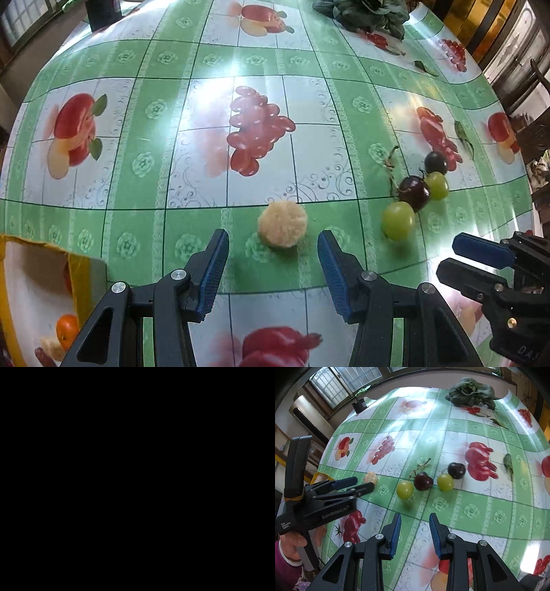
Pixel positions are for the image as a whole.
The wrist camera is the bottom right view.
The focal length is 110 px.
**What's the depth of the dark red cherry at pixel (423, 481) in this frame? [centimeters]**
It's roughly 15.1 cm from the lens.

**What's the depth of the green grape at pixel (404, 490) in this frame? [centimeters]**
It's roughly 15.5 cm from the lens.

**Planning a pinch grasp: is the green grape at pixel (404, 490) narrower than the 4 cm finger gap? (Y/N)**
Y.

**How far is the dark red cherry at pixel (423, 481) to the green grape at pixel (404, 490)? [centimeters]**
About 3.0 cm.

